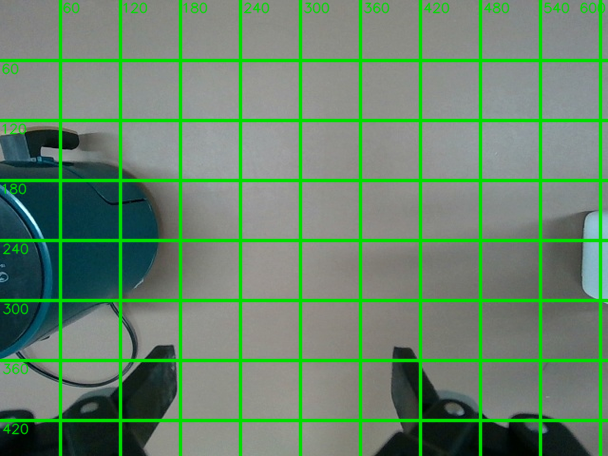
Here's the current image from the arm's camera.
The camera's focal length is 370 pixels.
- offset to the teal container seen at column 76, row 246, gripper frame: left by 24.7 cm / up by 2.5 cm / forward by 24.6 cm
